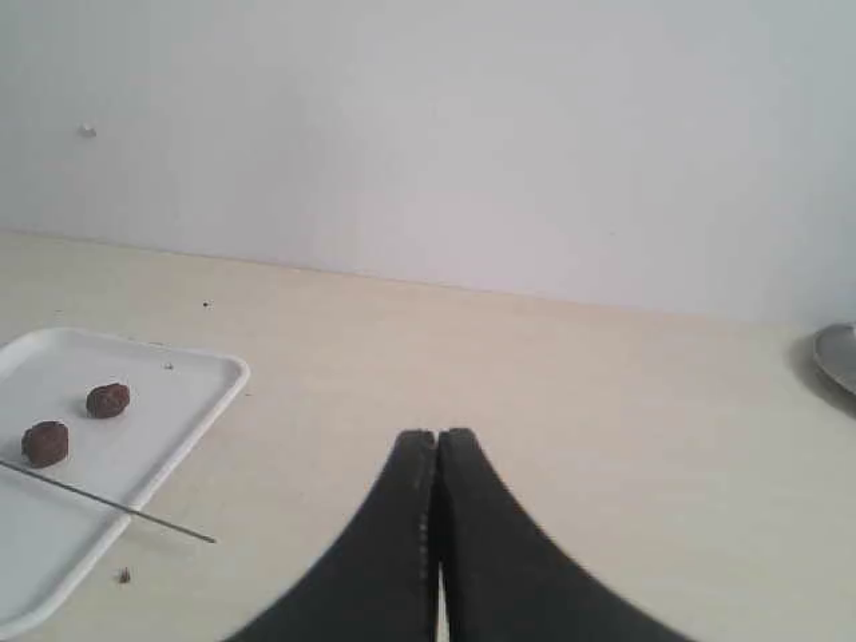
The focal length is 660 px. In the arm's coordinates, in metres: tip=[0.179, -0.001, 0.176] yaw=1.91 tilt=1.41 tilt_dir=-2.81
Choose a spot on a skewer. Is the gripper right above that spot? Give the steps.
Skewer: pixel (146, 516)
Where the gripper would land: below the image
Gap right in the image ≈ -0.136 m
Gap up in the image ≈ 0.179 m
Image right, in the arm's axes = (cos(yaw), sin(yaw)) = (cos(1.91), sin(1.91)) = (-0.333, 0.943)
Image up, in the arm's axes = (-sin(yaw), cos(yaw)) = (-0.943, -0.333)
Move = gap right × image right + gap up × image up = -0.136 × (-0.333, 0.943) + 0.179 × (-0.943, -0.333) = (-0.124, -0.188) m
Goal = tip + move = (0.179, -0.001) + (-0.124, -0.188) = (0.055, -0.189) m
Length of the move = √((-0.124)² + (-0.188)²) = 0.225 m
Lined up (within 0.02 m)? 0.225 ≥ 0.02, so no
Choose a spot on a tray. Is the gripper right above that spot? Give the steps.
Tray: pixel (189, 401)
Where the gripper would land: below the image
Gap right in the image ≈ -0.146 m
Gap up in the image ≈ 0.289 m
Image right, in the arm's axes = (cos(yaw), sin(yaw)) = (cos(1.91), sin(1.91)) = (-0.333, 0.943)
Image up, in the arm's axes = (-sin(yaw), cos(yaw)) = (-0.943, -0.333)
Move = gap right × image right + gap up × image up = -0.146 × (-0.333, 0.943) + 0.289 × (-0.943, -0.333) = (-0.224, -0.234) m
Goal = tip + move = (0.179, -0.001) + (-0.224, -0.234) = (-0.045, -0.235) m
Length of the move = √((-0.224)² + (-0.234)²) = 0.324 m
Lined up (within 0.02 m)? 0.324 ≥ 0.02, so no
